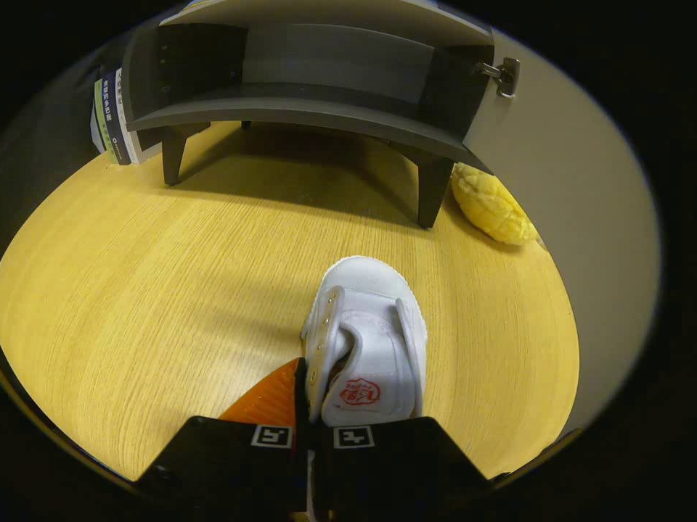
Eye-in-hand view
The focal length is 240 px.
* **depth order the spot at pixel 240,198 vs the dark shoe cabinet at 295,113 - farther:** The spot at pixel 240,198.
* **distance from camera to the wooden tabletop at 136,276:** 15.1 centimeters.
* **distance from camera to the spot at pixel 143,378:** 10.4 centimeters.
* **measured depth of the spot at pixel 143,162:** 26.1 centimeters.
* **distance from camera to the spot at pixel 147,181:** 22.9 centimeters.
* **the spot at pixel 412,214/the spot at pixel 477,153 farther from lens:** The spot at pixel 412,214.
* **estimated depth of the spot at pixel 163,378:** 11.0 centimeters.
